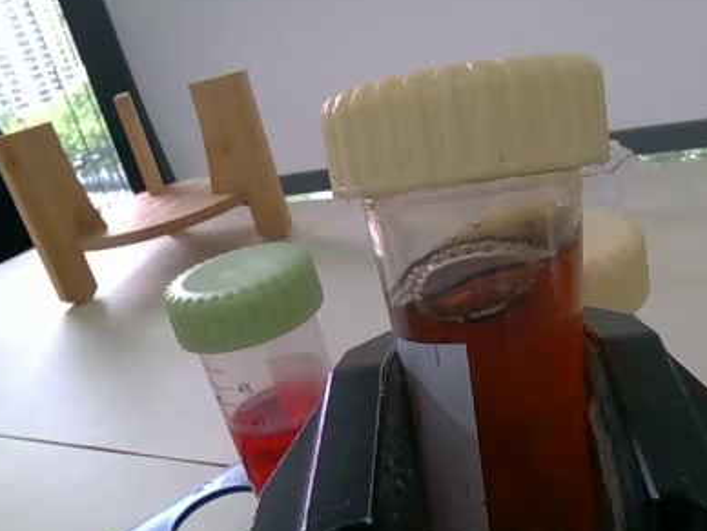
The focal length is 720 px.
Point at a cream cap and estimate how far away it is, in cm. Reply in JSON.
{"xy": [474, 121], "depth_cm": 7.1}
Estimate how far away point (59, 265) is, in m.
0.571
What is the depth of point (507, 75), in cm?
7.0
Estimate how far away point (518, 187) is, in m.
0.075
